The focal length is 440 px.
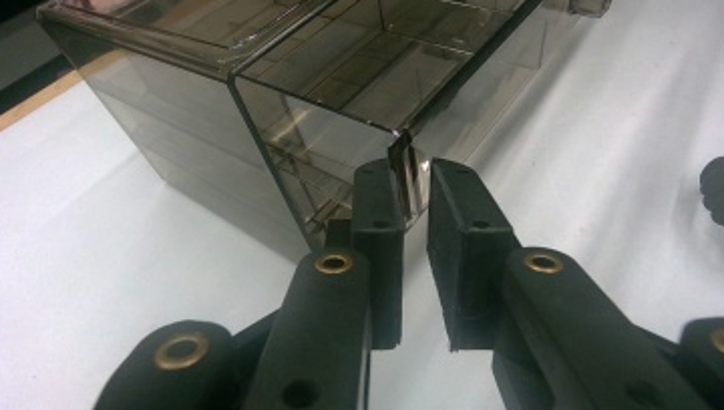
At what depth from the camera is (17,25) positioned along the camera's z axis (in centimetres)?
145.0

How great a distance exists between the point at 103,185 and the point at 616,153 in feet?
0.925

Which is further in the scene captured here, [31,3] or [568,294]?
[31,3]

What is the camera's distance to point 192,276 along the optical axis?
20.5 centimetres

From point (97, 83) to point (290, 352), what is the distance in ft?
0.606

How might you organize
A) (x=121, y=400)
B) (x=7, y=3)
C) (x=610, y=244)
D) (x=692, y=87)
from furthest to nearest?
(x=7, y=3), (x=692, y=87), (x=610, y=244), (x=121, y=400)

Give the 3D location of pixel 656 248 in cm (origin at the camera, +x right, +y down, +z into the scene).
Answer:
(11.7, 1.7, 16.7)

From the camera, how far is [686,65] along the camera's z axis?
0.233 meters

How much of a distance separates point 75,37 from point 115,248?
0.106 metres

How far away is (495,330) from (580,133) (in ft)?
0.549

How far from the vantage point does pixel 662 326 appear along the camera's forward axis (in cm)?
14.7

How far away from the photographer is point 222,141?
145 millimetres

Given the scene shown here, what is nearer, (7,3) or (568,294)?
(568,294)

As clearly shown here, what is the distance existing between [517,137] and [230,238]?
0.505 feet

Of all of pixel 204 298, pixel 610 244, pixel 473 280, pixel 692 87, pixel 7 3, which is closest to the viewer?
pixel 473 280

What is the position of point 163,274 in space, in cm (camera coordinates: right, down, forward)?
(-9.3, 3.3, 20.9)

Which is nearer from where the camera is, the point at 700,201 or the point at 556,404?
the point at 556,404

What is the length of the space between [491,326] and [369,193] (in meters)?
0.036

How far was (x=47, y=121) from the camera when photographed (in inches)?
12.97

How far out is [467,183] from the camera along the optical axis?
0.096 m

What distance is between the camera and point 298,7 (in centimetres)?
12.7

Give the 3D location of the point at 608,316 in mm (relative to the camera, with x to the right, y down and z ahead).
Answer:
(35, 16, 61)

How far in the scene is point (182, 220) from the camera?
0.231 metres
